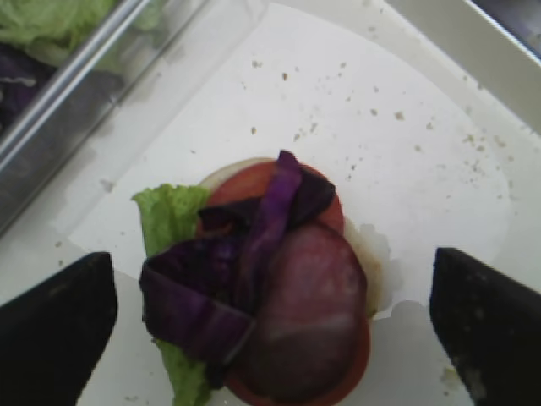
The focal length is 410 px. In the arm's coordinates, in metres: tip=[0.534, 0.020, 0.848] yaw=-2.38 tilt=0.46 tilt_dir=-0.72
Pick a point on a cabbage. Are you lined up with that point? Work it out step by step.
Cabbage: at (229, 271)
Where the gripper would land: (276, 269)
Gap right in the picture ~ -0.015 m
Gap up in the picture ~ 0.000 m
Picture right, in the arm's axes = (cos(yaw), sin(yaw)) = (cos(-2.38), sin(-2.38)) = (-0.724, -0.690)
Picture up, in the arm's axes = (-sin(yaw), cos(yaw)) = (0.690, -0.724)
Move = gap right * picture right + gap up * picture up = -0.015 * (-0.724, -0.690) + 0.000 * (0.690, -0.724) = (0.011, 0.010) m
Target = tip + move = (0.534, 0.020) + (0.011, 0.010) = (0.545, 0.030) m
Length of the move = sqrt(0.011**2 + 0.010**2) = 0.015 m
Lined up (within 0.02 m)? 0.015 < 0.02, so yes
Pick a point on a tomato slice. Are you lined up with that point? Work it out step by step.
Tomato slice: at (325, 216)
Where the gripper would land: (276, 269)
Gap right in the picture ~ 0.019 m
Gap up in the picture ~ 0.018 m
Picture right, in the arm's axes = (cos(yaw), sin(yaw)) = (cos(-2.38), sin(-2.38)) = (-0.724, -0.690)
Picture up, in the arm's axes = (-sin(yaw), cos(yaw)) = (0.690, -0.724)
Move = gap right * picture right + gap up * picture up = 0.019 * (-0.724, -0.690) + 0.018 * (0.690, -0.724) = (-0.001, -0.026) m
Target = tip + move = (0.534, 0.020) + (-0.001, -0.026) = (0.533, -0.006) m
Length of the move = sqrt((-0.001)**2 + (-0.026)**2) = 0.026 m
Lined up (within 0.02 m)? 0.026 >= 0.02, so no
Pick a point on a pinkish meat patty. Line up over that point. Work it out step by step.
Pinkish meat patty: at (308, 317)
Where the gripper would land: (276, 269)
Gap right in the picture ~ 0.011 m
Gap up in the picture ~ -0.016 m
Picture right, in the arm's axes = (cos(yaw), sin(yaw)) = (cos(-2.38), sin(-2.38)) = (-0.724, -0.690)
Picture up, in the arm's axes = (-sin(yaw), cos(yaw)) = (0.690, -0.724)
Move = gap right * picture right + gap up * picture up = 0.011 * (-0.724, -0.690) + (-0.016) * (0.690, -0.724) = (-0.019, 0.004) m
Target = tip + move = (0.534, 0.020) + (-0.019, 0.004) = (0.515, 0.024) m
Length of the move = sqrt((-0.019)**2 + 0.004**2) = 0.019 m
Lined up before moving (within 0.02 m)? 0.019 < 0.02, so yes
